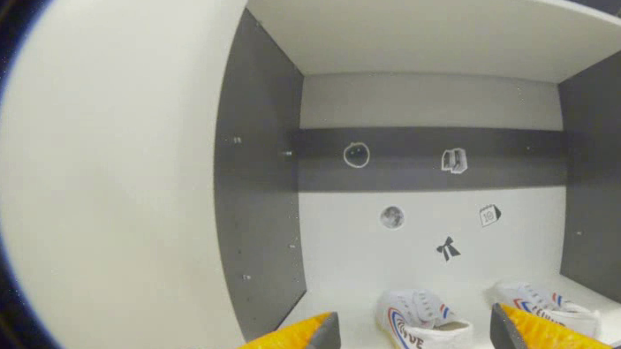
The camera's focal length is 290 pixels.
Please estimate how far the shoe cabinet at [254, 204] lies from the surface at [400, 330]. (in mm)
237 millimeters
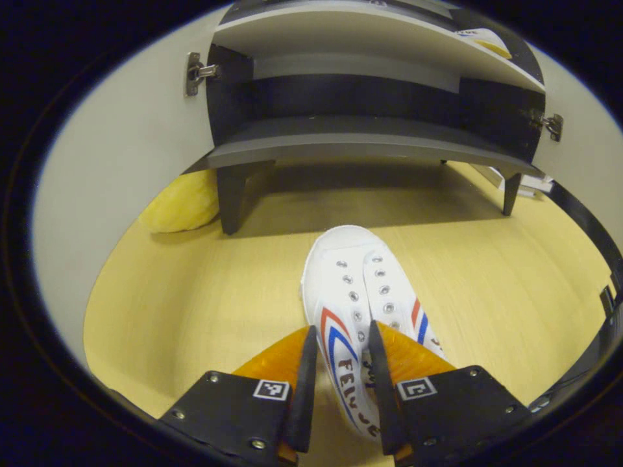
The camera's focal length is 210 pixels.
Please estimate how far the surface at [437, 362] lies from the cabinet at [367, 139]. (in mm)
195 millimeters
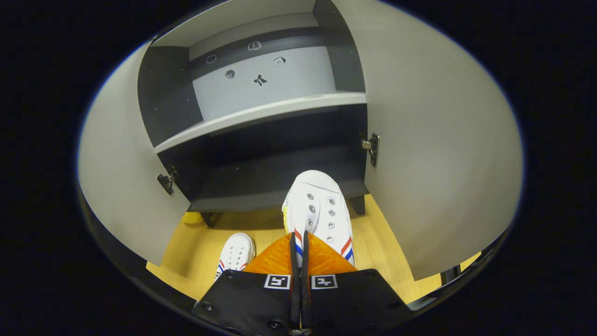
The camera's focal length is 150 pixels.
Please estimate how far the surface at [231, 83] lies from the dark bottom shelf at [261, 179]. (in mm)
381 millimeters
